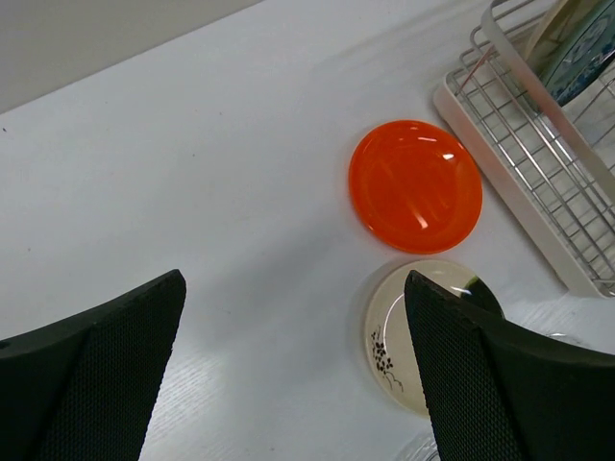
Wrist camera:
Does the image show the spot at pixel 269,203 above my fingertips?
Yep
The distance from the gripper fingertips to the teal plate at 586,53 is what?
About 0.393 m
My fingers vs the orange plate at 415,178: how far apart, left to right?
0.123 m right
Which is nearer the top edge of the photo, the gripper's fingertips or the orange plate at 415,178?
The orange plate at 415,178
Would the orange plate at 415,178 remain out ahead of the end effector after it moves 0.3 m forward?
Nope
